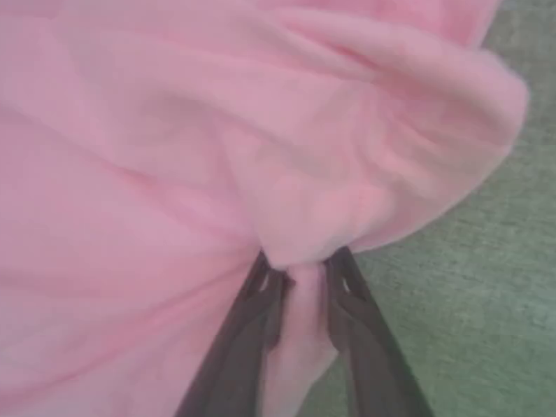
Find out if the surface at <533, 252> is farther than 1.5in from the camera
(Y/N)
Y

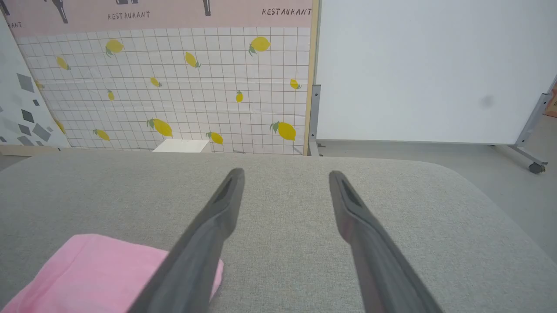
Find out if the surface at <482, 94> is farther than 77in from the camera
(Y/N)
N

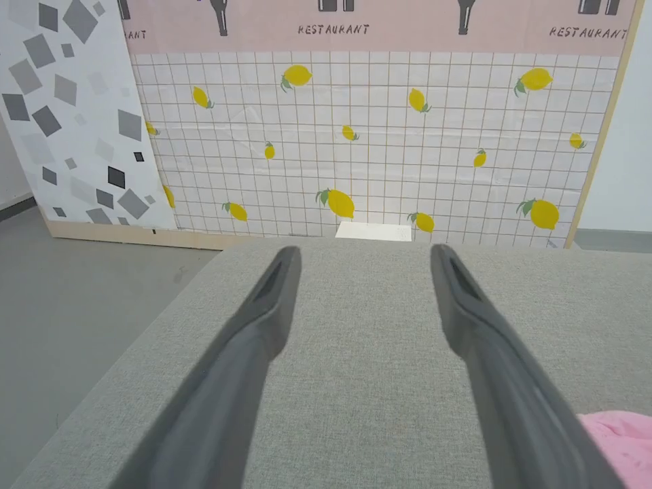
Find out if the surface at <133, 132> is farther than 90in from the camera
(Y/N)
N

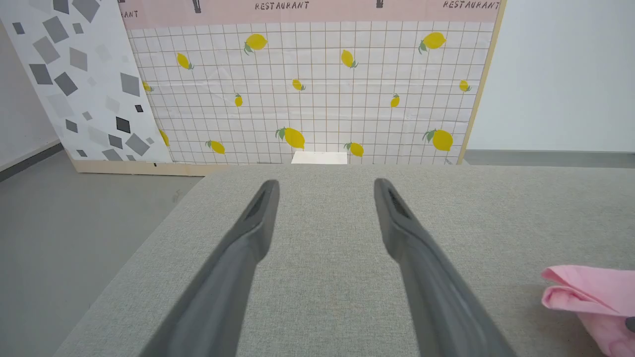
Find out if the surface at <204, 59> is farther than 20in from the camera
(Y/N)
Y

